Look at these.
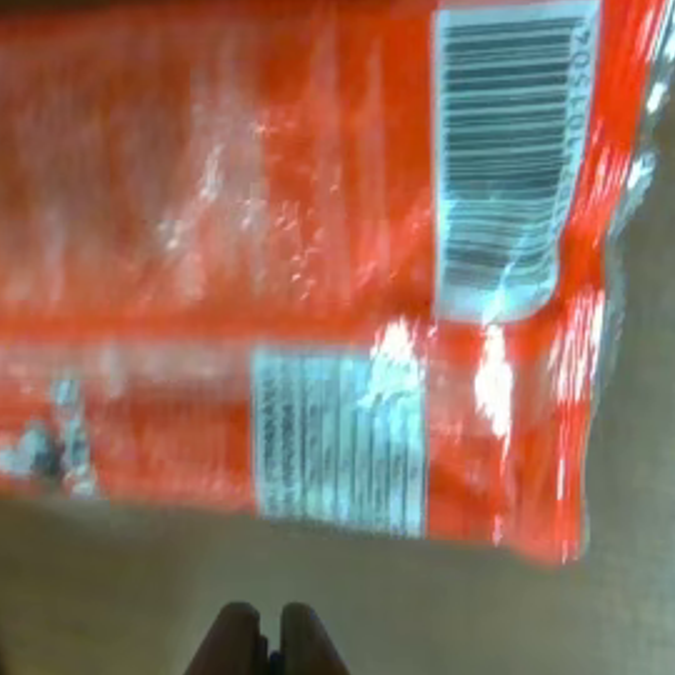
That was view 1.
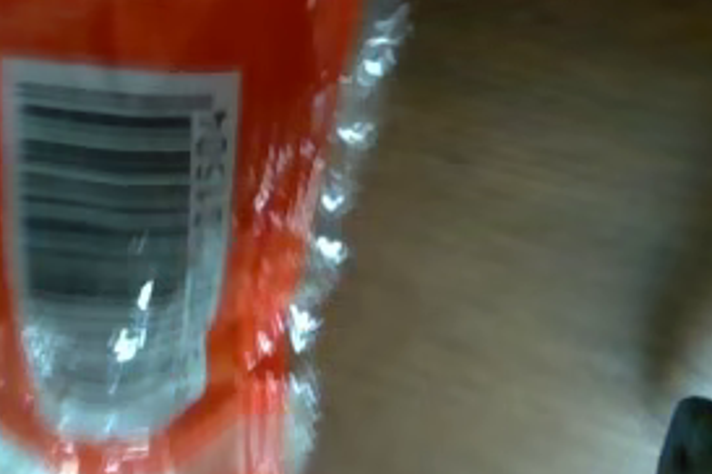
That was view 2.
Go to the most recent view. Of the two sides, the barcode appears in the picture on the left.
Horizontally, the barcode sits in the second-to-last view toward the right.
